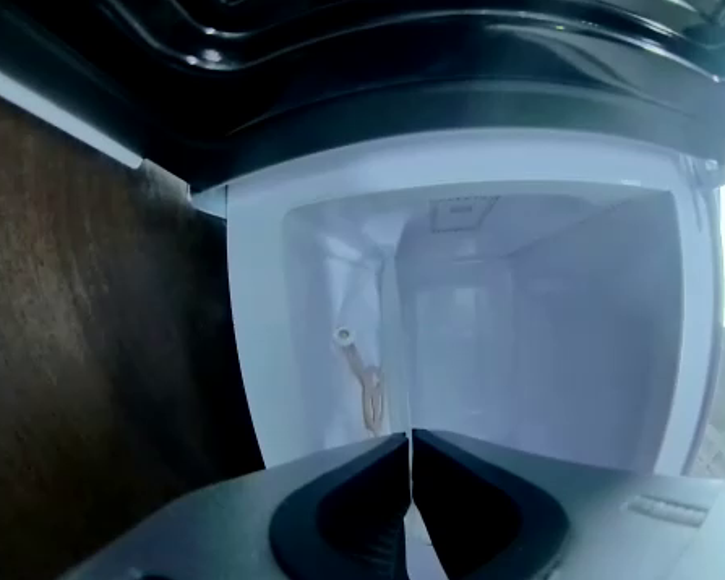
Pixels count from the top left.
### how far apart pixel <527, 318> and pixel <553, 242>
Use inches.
Roughly 4.5 in.

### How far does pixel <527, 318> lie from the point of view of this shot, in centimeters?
Maybe 25.4 cm.

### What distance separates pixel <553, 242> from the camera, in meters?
About 0.179 m.

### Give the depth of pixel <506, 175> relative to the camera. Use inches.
3.0 in, roughly.

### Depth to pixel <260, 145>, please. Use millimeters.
Close to 81 mm.

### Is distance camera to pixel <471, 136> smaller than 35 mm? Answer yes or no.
no

